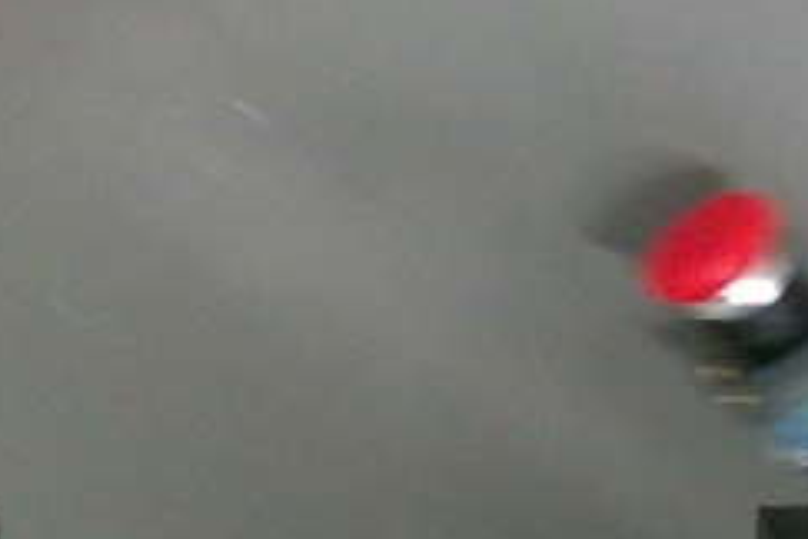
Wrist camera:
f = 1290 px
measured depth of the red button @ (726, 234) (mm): 337
